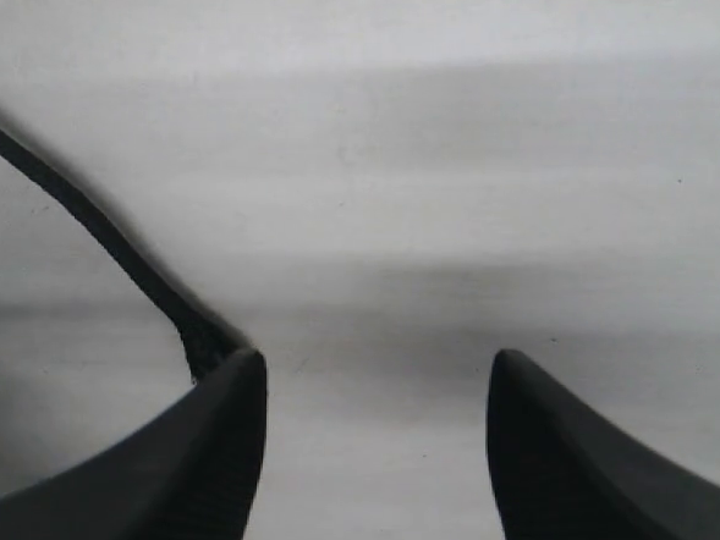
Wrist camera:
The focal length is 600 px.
Looking at the spot at pixel (620, 444) and the spot at pixel (599, 386), the camera sits closer to the spot at pixel (620, 444).
The spot at pixel (577, 219) lies at roughly 178 millimetres from the camera.
The range from the camera to the spot at pixel (443, 161) is 180 millimetres.
The real-world distance between the spot at pixel (378, 229) and the spot at pixel (303, 249) is approximately 25 millimetres.
The range from the camera to the spot at pixel (378, 229) is 188 millimetres.
In this image, the depth of the spot at pixel (688, 235) is roughly 174 millimetres.
